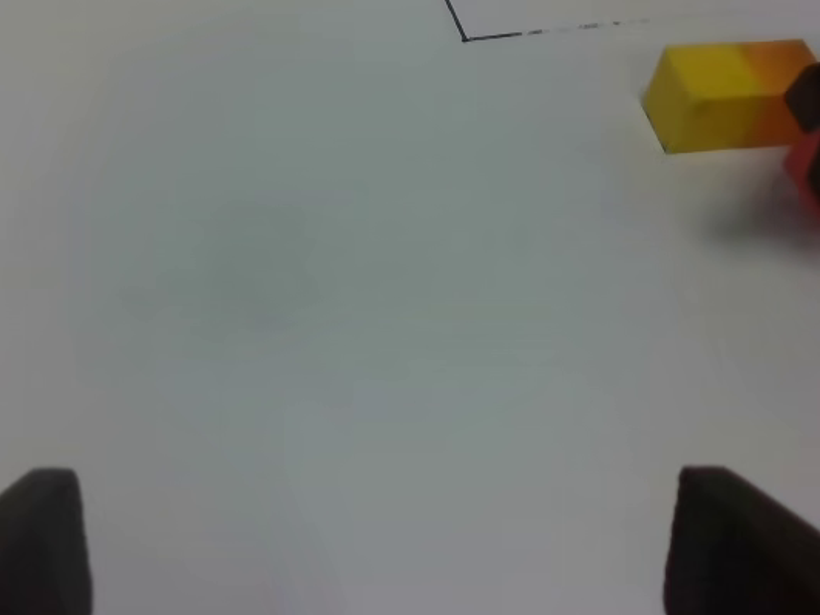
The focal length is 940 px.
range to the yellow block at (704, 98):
45.9 centimetres
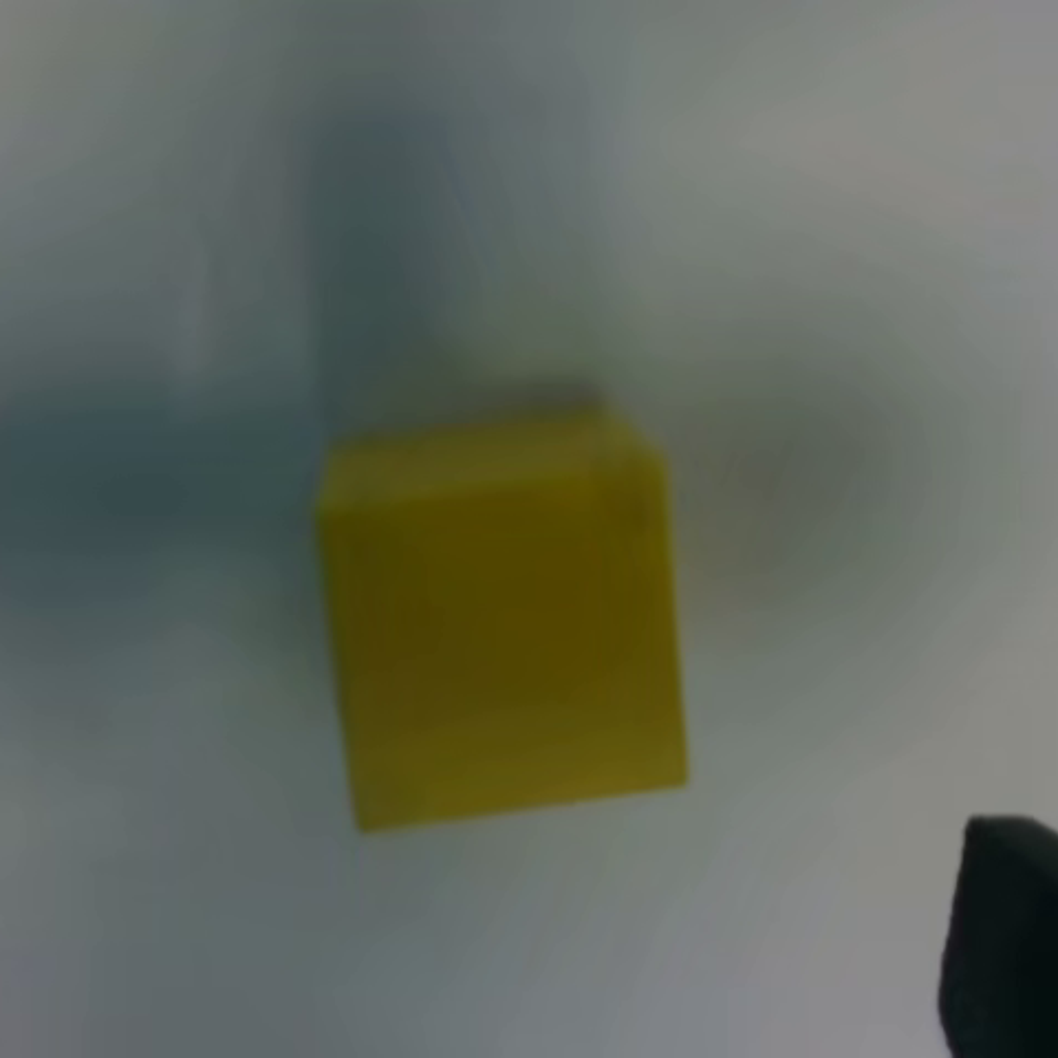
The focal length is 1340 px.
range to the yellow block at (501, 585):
17.3 centimetres
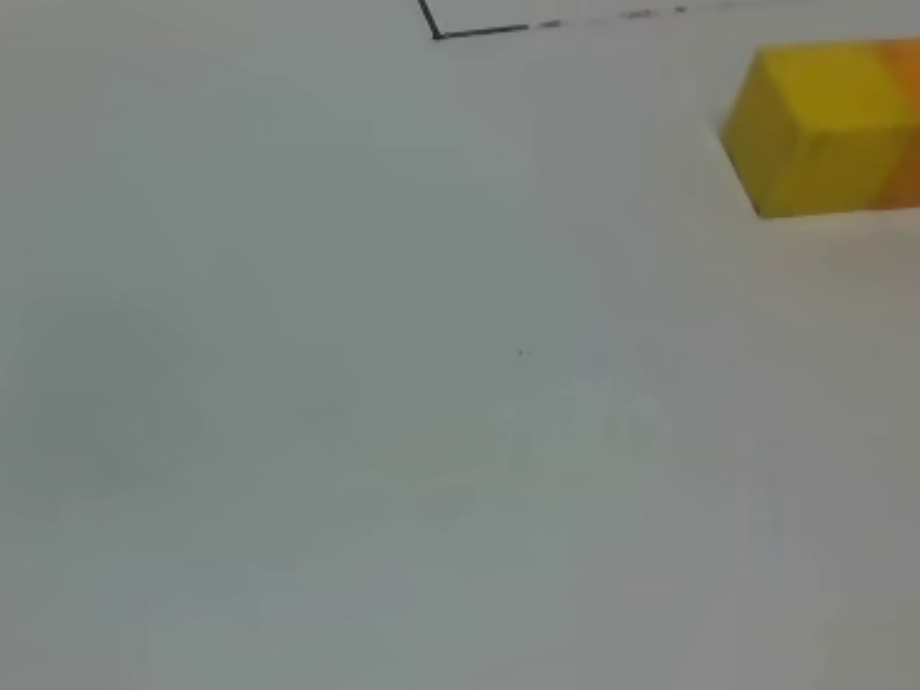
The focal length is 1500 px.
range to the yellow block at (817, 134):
46.0 centimetres
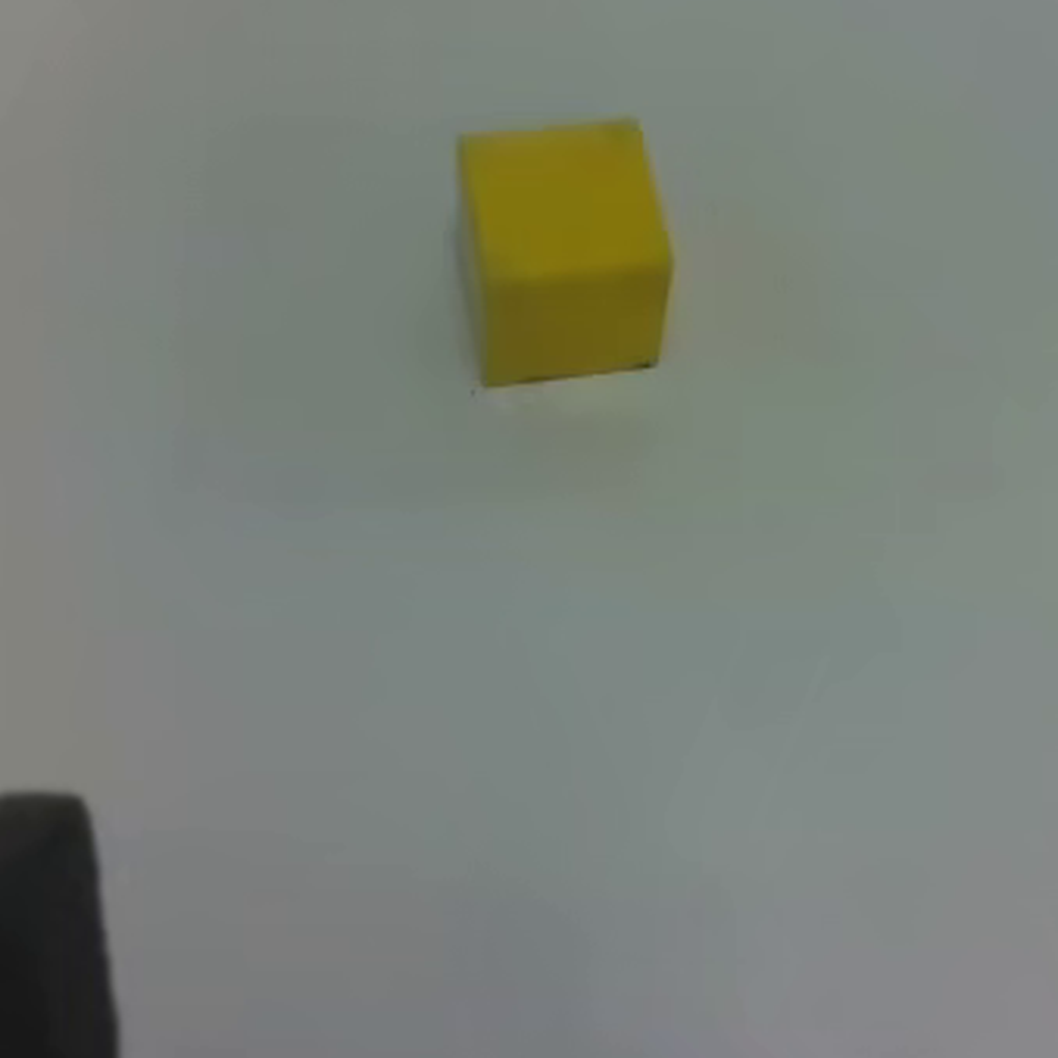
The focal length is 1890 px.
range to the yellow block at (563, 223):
38.7 centimetres
